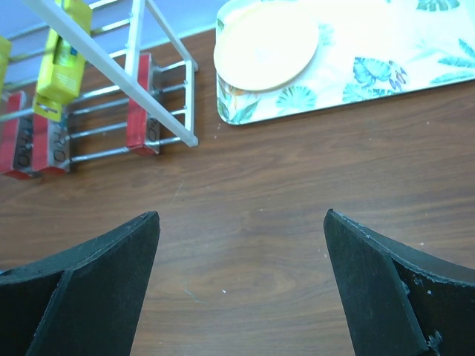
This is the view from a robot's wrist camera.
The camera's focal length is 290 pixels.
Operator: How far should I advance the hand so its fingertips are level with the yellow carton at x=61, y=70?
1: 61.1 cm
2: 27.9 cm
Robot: 2: 27.9 cm
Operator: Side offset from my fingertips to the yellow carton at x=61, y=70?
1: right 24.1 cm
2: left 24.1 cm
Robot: 2: left 24.1 cm
